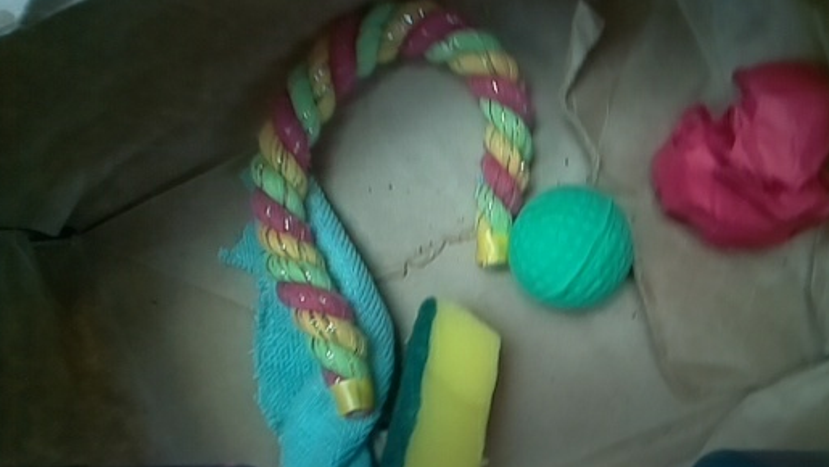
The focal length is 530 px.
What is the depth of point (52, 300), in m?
0.18
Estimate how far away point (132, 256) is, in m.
0.20
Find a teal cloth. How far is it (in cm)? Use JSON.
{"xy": [324, 445], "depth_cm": 16.1}
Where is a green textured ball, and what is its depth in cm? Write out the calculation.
Location: (572, 247)
Edge pixels: (511, 247), (633, 247)
Span in pixels = 633 − 511 = 122 px
True span ≈ 3.7 cm
Distance = focal length × true span ÷ span in pixels = 530 × 3.7 ÷ 122 = 16.1 cm
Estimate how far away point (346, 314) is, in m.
0.16
